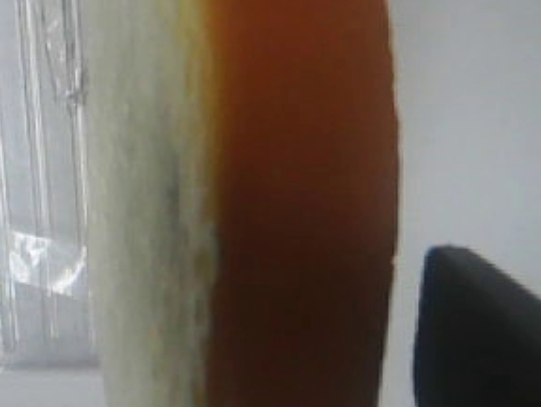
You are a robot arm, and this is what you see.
Of pixel column 442, row 396 and pixel column 540, row 228, the more distant from the viewpoint is pixel column 540, row 228.
Of pixel column 481, row 146 and pixel column 315, row 390, the more distant from the viewpoint is pixel column 481, row 146.
Of pixel column 14, row 110 and pixel column 168, row 159, the more distant from the viewpoint is pixel column 14, row 110.
The estimated distance from pixel column 168, row 159 to pixel column 442, row 396 is 0.043m.
